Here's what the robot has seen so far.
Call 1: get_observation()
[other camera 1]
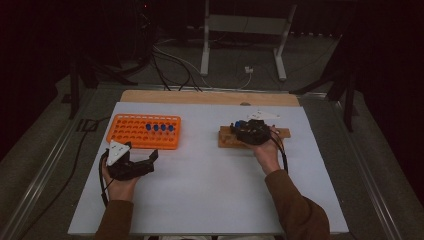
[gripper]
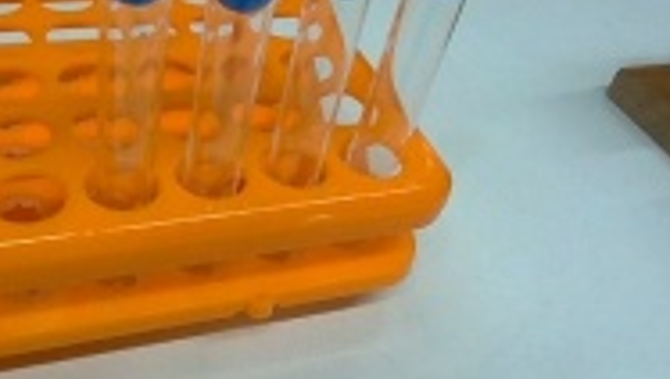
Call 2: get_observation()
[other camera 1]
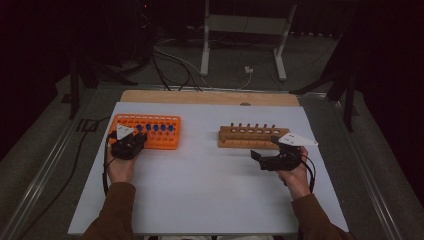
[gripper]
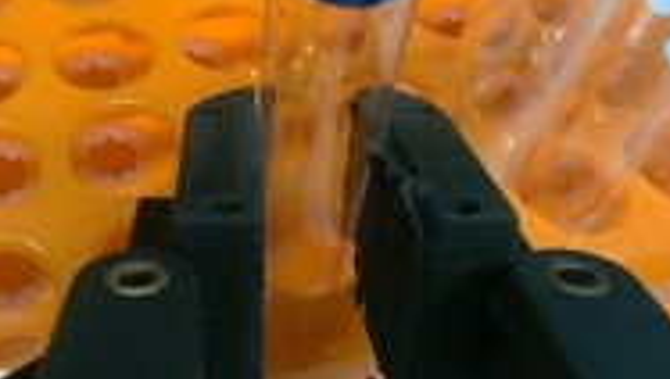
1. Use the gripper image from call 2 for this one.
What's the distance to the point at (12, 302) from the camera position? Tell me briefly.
About 11.1 cm.
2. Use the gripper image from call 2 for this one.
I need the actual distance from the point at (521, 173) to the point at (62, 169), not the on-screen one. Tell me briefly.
Looks like 7.0 cm.
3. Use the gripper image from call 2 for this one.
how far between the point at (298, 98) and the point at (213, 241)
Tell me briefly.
They're about 1.6 cm apart.
